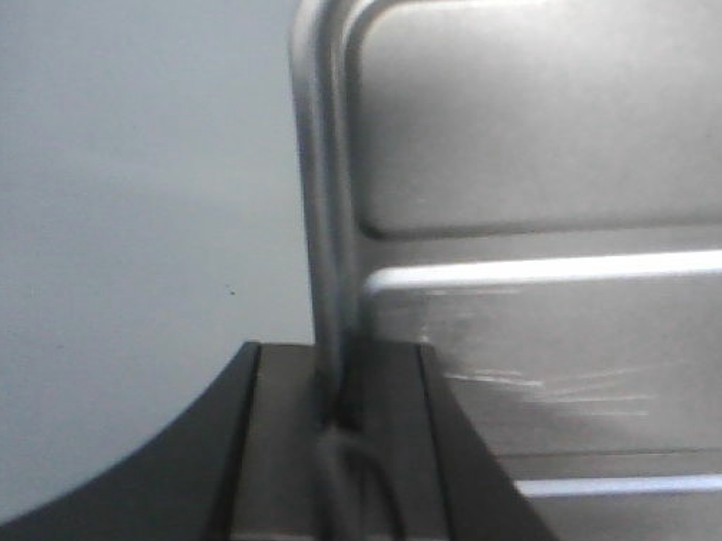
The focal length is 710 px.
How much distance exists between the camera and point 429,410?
94 mm

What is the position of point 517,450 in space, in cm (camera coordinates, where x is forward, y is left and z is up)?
(12.6, -2.7, -3.1)

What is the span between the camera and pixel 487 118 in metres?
0.107

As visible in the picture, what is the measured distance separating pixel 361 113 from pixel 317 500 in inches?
2.14

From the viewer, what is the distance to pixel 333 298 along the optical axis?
0.347 ft

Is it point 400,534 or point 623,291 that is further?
point 623,291

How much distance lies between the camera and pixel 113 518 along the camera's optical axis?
66 millimetres

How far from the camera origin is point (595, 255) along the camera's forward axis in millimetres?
115

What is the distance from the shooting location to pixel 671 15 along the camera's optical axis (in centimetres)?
10.5

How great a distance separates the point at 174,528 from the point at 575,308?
0.248 ft

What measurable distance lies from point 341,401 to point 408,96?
0.046 m

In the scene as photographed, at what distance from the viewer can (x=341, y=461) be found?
82 mm

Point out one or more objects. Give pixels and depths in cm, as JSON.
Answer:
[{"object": "tray", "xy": [569, 146], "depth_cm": 10.9}]

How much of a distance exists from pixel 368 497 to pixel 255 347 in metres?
0.043

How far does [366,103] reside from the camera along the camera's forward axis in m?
0.103

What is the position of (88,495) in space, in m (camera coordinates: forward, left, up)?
(0.070, 0.027, -0.022)

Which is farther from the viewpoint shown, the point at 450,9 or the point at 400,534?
the point at 450,9
